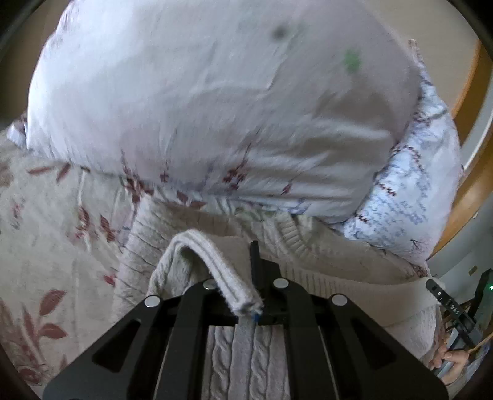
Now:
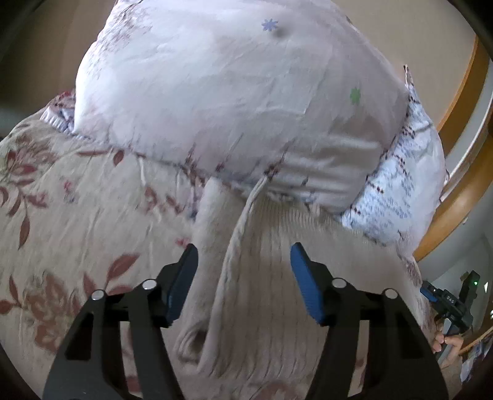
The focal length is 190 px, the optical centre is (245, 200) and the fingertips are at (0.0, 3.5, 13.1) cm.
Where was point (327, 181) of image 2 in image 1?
[320, 185]
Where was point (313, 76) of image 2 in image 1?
[280, 31]
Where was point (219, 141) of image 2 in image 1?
[149, 143]
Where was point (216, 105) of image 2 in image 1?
[136, 95]
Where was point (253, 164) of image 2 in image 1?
[204, 170]
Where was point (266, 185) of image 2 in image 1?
[233, 195]
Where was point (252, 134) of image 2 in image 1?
[190, 127]
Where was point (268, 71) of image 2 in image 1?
[205, 34]
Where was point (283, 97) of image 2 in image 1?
[231, 66]
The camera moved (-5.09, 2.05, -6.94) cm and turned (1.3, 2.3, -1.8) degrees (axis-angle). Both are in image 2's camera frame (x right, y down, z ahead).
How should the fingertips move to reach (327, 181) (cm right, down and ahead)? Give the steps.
Match in image 1: (320, 185)
Lens distortion: too large to triangulate
Depth ~ 27.4 cm
Right of the camera ~ 12.6 cm
Down from the camera ~ -3.0 cm
From the fingertips = (right, down, depth) - fingertips = (12.6, -3.0, 27.4) - (0.0, 3.5, 13.1) = (12.6, -6.5, 14.3) cm
Between the fingers? no
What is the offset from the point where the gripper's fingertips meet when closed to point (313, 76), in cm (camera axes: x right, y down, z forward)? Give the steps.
Match in image 1: (280, 31)
Lens distortion: too large to triangulate
Depth ~ 16.6 cm
Right of the camera ~ 7.5 cm
Down from the camera ~ -13.7 cm
From the fingertips = (right, down, depth) - fingertips = (7.5, -13.7, 16.6) - (0.0, 3.5, 13.1) = (7.5, -17.2, 3.5) cm
Between the fingers? no
